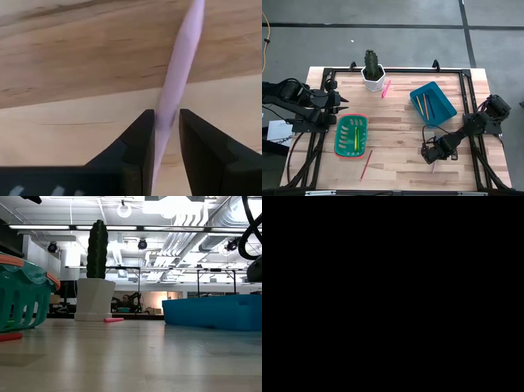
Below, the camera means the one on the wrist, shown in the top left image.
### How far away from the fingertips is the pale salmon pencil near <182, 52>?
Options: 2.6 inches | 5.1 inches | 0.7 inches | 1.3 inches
1.3 inches

